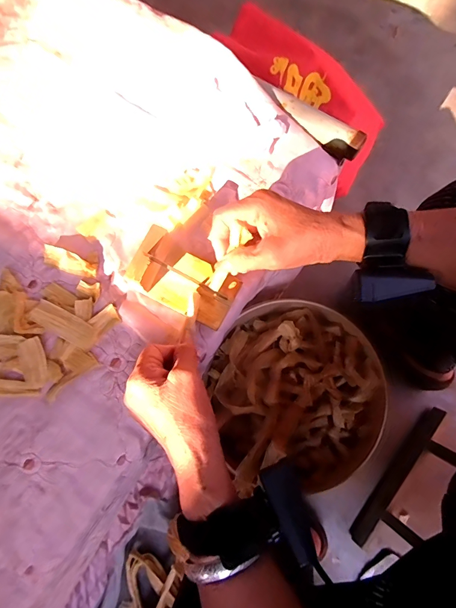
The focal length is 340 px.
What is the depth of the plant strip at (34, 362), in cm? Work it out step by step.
Opposite edges: (28, 338), (38, 389)
Real size ≈ 5.7 cm
Size in the image = √((38 − 28)² + (389 − 338)²) = 52 px
Distance = focal length × real size ÷ size in the image = 340 × 5.7 ÷ 52 = 37.3 cm
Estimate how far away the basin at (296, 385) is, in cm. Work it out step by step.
Opposite edges: (305, 301), (306, 492)
Real size ≈ 27.5 cm
Size in the image = √((306 − 305)² + (492 − 301)²) = 191 px
Distance = focal length × real size ÷ size in the image = 340 × 27.5 ÷ 191 = 49.0 cm
